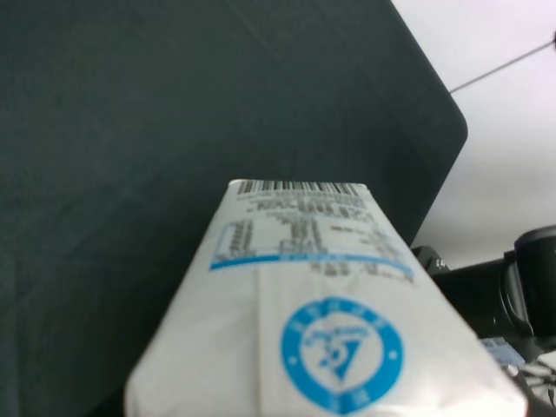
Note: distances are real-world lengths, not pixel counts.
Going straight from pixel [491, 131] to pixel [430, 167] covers thirteen centimetres.
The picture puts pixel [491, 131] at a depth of sixty-nine centimetres.
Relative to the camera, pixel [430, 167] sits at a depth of sixty-two centimetres.
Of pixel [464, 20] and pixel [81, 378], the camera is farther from pixel [464, 20].
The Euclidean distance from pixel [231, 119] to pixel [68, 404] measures twenty-five centimetres.
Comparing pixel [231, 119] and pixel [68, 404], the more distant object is pixel [231, 119].
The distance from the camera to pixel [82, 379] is thirty-four centimetres.
